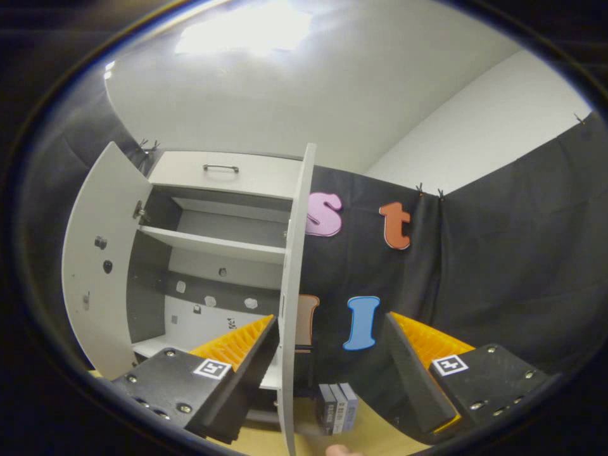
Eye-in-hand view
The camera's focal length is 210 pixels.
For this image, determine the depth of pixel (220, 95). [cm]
148.9 centimeters
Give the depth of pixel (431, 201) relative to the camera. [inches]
40.0 inches
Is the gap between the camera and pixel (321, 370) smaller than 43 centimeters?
no
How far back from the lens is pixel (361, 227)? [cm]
89.8 centimeters
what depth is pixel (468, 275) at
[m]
0.692 meters
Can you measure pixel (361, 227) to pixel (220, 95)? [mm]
1966 millimeters
